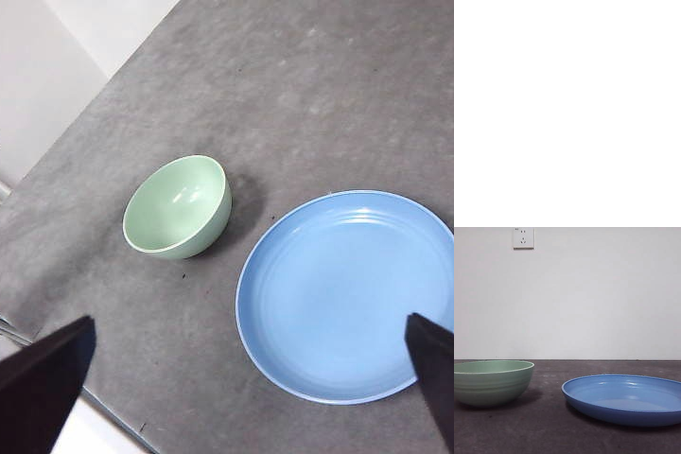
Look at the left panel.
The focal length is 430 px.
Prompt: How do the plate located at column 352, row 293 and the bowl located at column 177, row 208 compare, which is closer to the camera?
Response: I'd say the plate.

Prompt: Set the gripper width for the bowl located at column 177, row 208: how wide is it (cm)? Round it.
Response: I'd put it at 13 cm.

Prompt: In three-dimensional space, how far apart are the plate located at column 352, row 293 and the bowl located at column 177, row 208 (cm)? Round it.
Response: About 26 cm apart.

